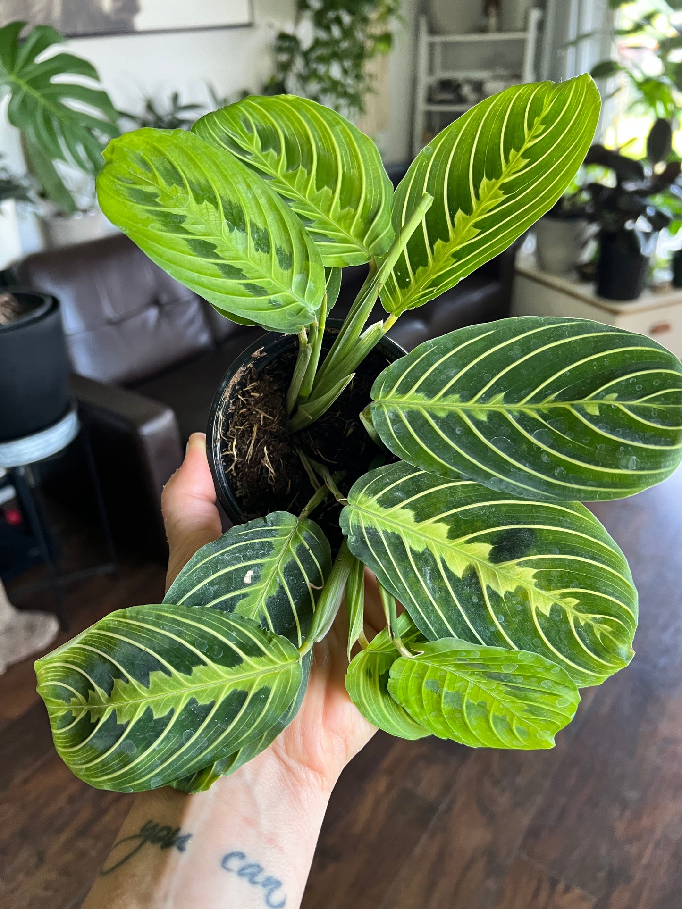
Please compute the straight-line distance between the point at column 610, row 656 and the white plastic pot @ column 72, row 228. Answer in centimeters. 210.4 cm.
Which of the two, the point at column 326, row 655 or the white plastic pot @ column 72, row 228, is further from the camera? The white plastic pot @ column 72, row 228.
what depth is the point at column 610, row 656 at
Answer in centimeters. 89.2 cm.
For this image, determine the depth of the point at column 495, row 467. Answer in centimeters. 85.7 cm.
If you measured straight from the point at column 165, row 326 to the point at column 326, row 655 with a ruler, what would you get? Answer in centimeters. 164.9 cm.
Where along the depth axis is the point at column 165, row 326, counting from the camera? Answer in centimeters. 254.0 cm.
